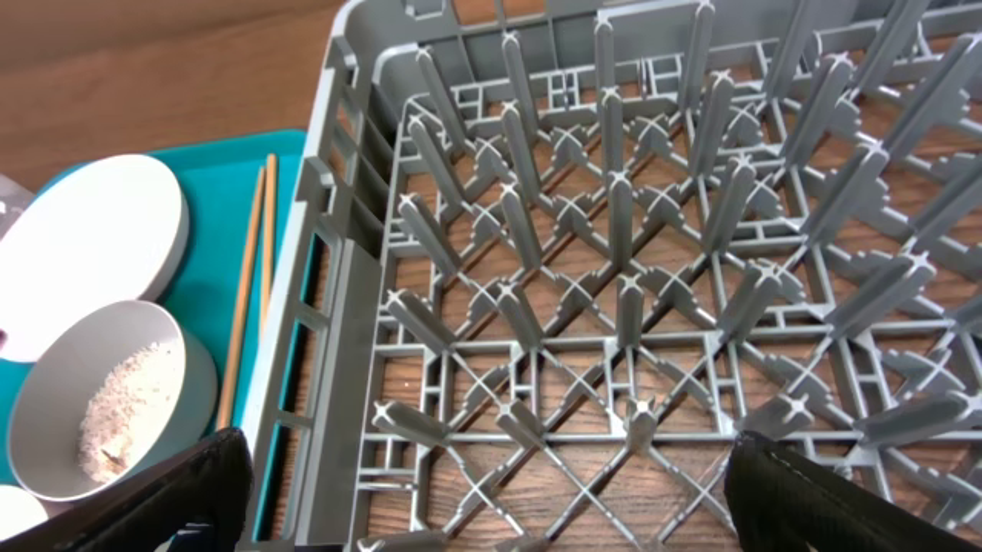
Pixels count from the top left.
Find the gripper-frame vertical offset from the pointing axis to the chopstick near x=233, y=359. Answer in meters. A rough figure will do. 0.12 m down
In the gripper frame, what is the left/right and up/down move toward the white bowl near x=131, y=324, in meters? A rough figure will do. 0.25 m to the left, then 0.10 m down
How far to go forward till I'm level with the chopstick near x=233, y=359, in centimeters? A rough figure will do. 21 cm
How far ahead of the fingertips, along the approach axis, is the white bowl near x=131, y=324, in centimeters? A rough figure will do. 22 cm
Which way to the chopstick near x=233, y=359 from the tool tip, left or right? Left
